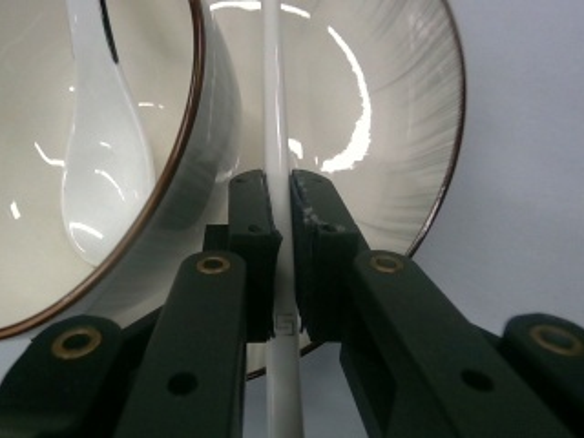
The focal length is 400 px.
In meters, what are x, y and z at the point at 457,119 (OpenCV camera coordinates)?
(0.042, -0.026, 0.106)

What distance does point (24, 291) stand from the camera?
12.0 centimetres

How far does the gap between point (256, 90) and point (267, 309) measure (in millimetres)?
94

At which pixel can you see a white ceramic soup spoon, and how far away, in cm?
(95, 156), 12.9 cm

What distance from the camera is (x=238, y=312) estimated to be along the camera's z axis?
0.063 metres

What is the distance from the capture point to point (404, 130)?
12.6 cm

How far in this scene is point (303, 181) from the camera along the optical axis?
10.2cm

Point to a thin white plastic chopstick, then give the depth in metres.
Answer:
(276, 137), 0.115 metres

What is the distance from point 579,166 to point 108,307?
0.136 m

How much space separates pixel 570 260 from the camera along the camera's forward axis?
118mm

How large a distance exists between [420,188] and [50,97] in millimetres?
133

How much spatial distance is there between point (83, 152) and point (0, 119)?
34mm

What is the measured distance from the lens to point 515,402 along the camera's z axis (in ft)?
0.160

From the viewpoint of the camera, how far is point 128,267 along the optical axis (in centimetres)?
7.9

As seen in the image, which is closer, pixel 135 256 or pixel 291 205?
pixel 135 256

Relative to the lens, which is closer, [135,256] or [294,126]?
[135,256]

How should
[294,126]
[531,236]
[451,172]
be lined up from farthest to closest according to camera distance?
[294,126] → [531,236] → [451,172]

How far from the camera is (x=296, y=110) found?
0.473 feet

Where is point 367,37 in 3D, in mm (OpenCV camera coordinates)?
(25, -62, 138)
